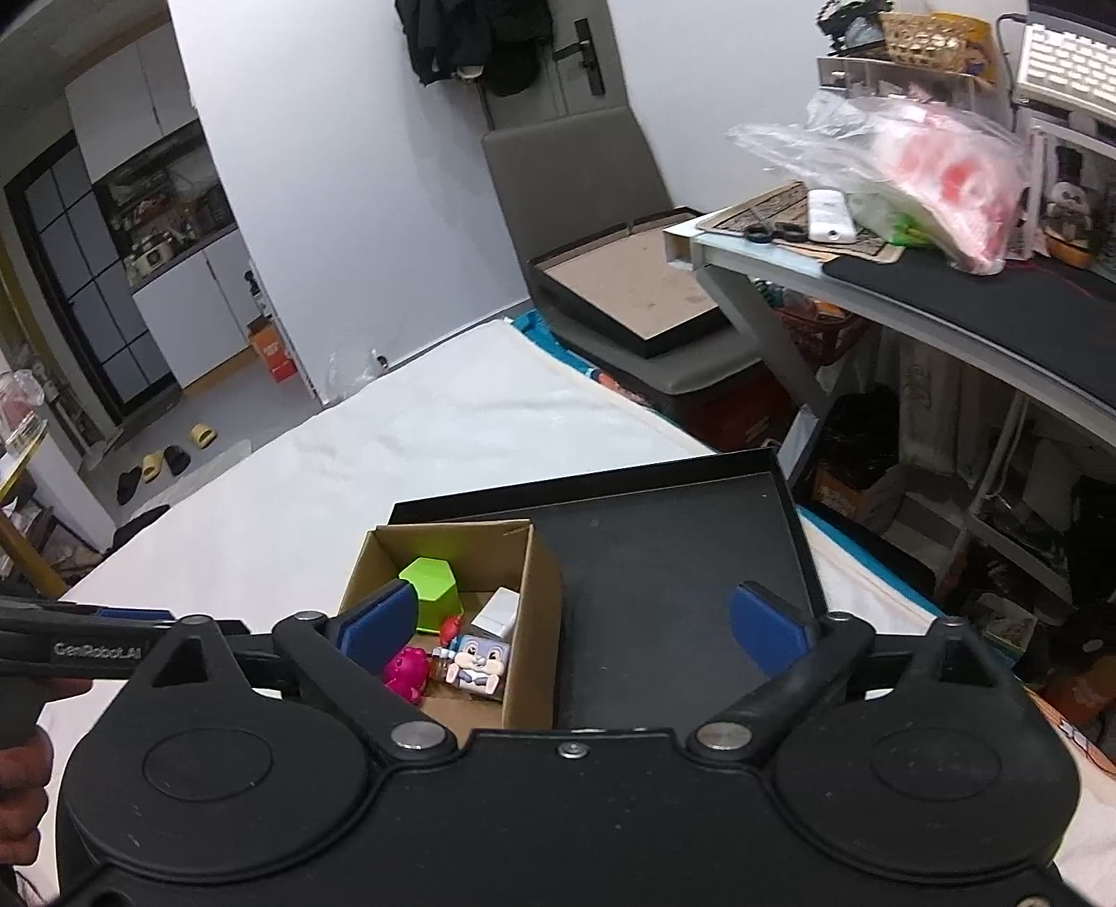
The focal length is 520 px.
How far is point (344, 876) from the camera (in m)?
0.03
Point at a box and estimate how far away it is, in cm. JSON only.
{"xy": [873, 508], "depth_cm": 84.1}
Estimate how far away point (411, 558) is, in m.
0.47
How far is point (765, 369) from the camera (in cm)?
80.6
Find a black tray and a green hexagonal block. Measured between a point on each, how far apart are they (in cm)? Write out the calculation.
Black tray: pixel (653, 549), depth ≈ 49.7 cm
Green hexagonal block: pixel (432, 578), depth ≈ 44.7 cm
Difference across the image ≈ 20.5 cm
Depth difference = 49.7 − 44.7 = 5.0 cm
Straight-line distance = √(difference across the image² + depth difference²) = √(20.5² + 5.0²) = 21.1 cm
